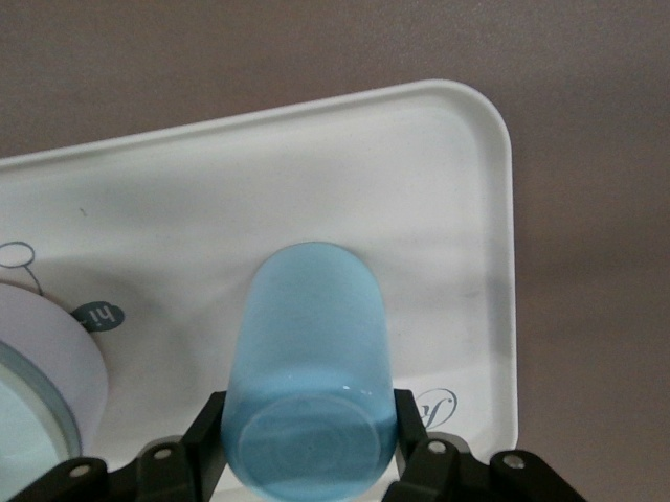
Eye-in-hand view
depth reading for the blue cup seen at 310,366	12.2 centimetres
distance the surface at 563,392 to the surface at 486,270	9.5 centimetres
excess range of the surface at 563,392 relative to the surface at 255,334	8.5 centimetres
